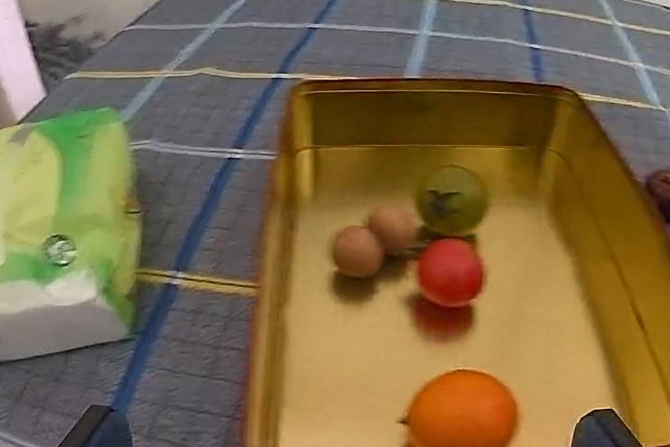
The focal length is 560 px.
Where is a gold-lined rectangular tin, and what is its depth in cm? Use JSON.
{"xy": [658, 273], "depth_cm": 22.8}
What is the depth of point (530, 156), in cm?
34.5
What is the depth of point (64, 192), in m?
0.236
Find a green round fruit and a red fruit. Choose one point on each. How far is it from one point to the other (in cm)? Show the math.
Green round fruit: at (450, 198), depth ≈ 27.2 cm
Red fruit: at (450, 271), depth ≈ 24.3 cm
Offset across the image ≈ 3.5 cm
Depth offset = 27.2 - 24.3 = 2.9 cm
Straight-line distance = √(offset across the image² + depth offset²) = √(3.5² + 2.9²) = 4.5 cm
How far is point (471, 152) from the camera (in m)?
0.348
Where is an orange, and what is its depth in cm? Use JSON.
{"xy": [462, 417], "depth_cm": 18.4}
